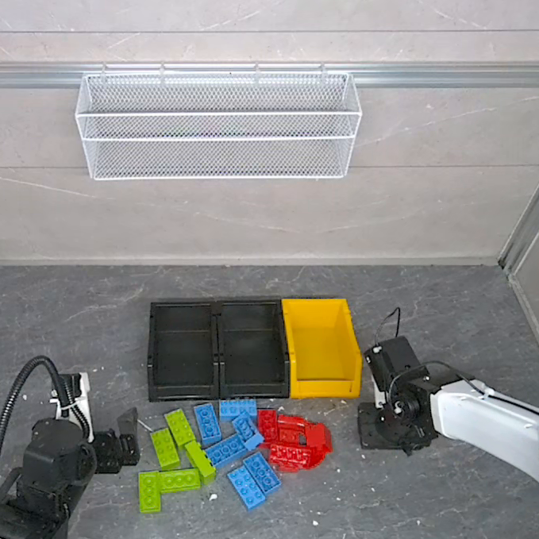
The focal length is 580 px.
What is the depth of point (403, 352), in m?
0.780
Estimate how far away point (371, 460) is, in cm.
95.0
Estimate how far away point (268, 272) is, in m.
1.222
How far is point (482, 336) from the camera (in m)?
1.121
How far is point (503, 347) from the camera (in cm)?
110.4
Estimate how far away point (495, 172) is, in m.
1.106
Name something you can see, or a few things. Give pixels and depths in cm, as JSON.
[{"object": "white wire basket", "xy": [313, 133], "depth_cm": 95.7}, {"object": "green lego brick", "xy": [180, 429], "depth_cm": 96.3}]
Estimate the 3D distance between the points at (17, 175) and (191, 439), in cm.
59.3
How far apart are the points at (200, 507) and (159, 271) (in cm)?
51.7
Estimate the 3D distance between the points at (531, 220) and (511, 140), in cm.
20.0
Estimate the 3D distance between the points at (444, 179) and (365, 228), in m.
0.179
